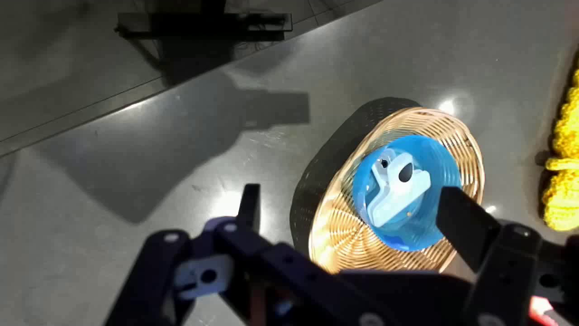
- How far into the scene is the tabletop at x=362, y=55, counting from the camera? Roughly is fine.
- ~38 centimeters
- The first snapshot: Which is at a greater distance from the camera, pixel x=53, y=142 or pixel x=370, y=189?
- pixel x=370, y=189
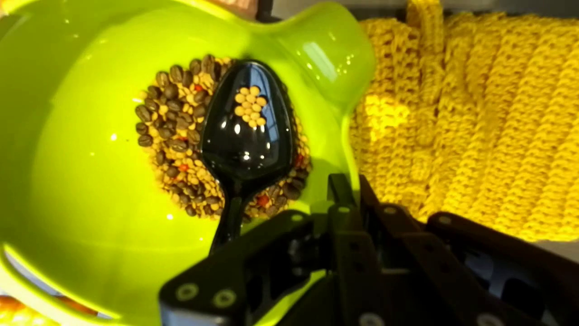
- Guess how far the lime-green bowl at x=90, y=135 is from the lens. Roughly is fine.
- ~21 centimeters
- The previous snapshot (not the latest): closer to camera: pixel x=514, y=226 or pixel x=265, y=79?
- pixel x=514, y=226
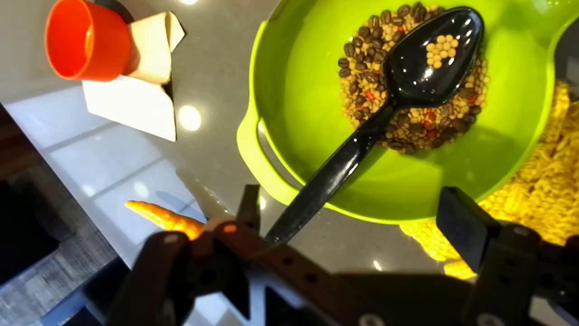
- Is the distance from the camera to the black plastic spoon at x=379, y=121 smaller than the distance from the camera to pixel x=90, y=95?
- yes
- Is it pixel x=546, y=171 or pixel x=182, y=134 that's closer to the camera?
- pixel x=546, y=171
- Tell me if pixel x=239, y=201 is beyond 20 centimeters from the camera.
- yes
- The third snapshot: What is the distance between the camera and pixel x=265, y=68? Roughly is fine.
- ~26 centimeters
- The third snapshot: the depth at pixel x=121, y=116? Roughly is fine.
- ~46 centimeters
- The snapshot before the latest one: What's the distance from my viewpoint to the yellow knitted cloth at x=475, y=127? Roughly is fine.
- ~23 centimeters
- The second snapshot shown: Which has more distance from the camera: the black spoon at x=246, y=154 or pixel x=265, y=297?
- the black spoon at x=246, y=154
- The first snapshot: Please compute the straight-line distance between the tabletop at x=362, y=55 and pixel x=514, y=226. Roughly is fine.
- ~30 centimeters
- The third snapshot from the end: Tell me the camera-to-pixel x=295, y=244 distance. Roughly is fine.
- ~37 centimeters
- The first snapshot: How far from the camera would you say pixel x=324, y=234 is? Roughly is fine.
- ~34 centimeters
